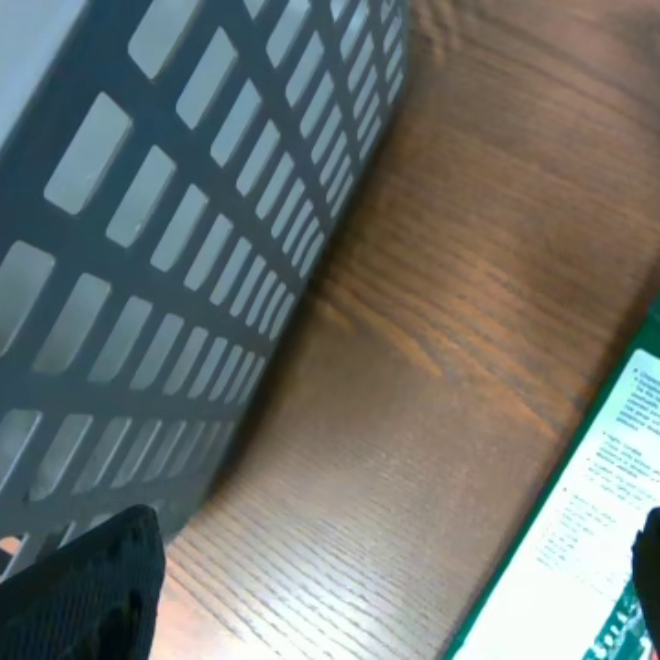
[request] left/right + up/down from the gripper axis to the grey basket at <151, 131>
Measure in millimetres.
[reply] 63 mm left; 51 mm up
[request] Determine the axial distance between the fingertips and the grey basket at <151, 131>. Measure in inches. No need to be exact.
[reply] 4 in
